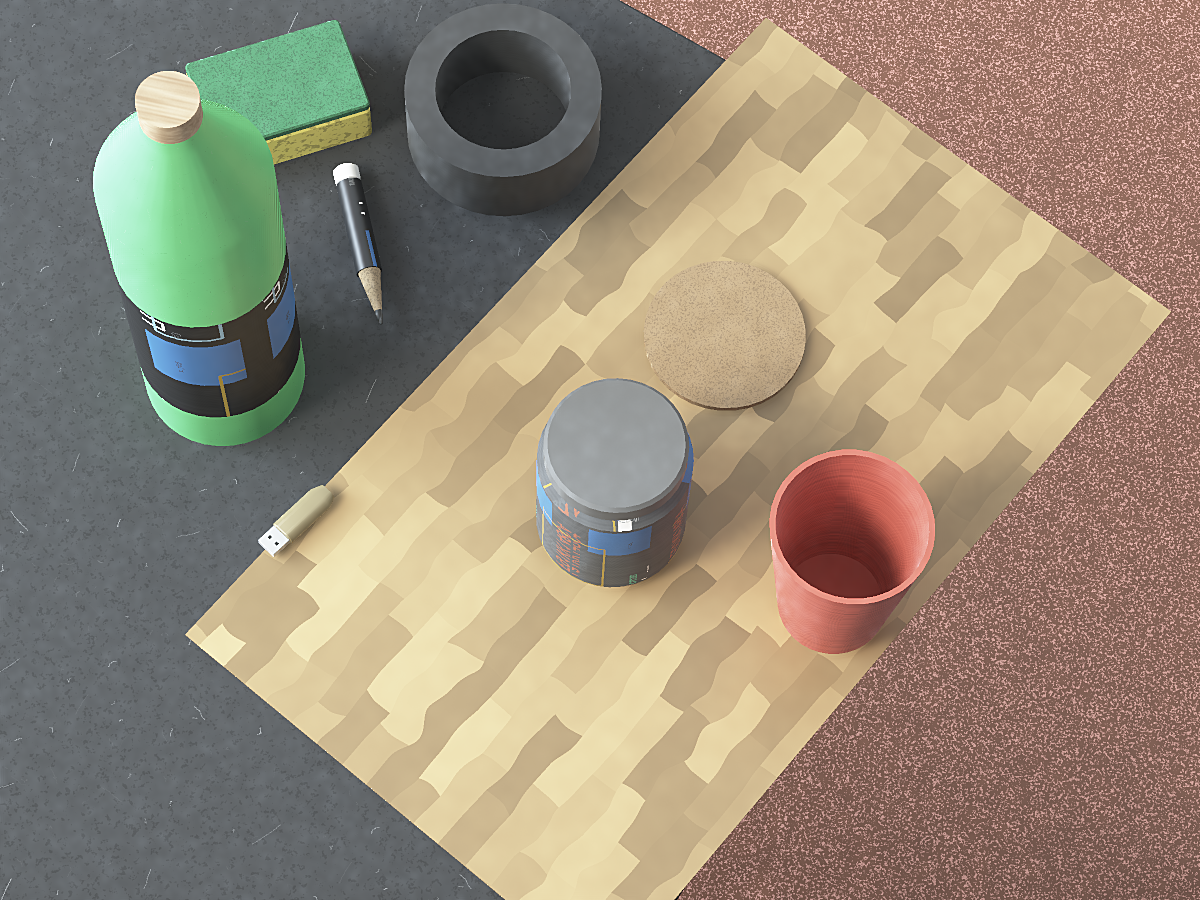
[request] Estimate the distance between the camera and the plug seen at column 297, row 520.
1. 1.05 m
2. 1.70 m
3. 2.75 m
4. 4.44 m
[reply] 2
[request] Estimate the distance between the camera and the cup seen at column 846, row 546.
1. 0.94 m
2. 3.05 m
3. 1.70 m
4. 0.53 m
[reply] 3
[request] Estimate the distance between the camera and the surface at column 1084, row 706.
1. 11.56 m
2. 2.51 m
3. 5.39 m
[reply] 2
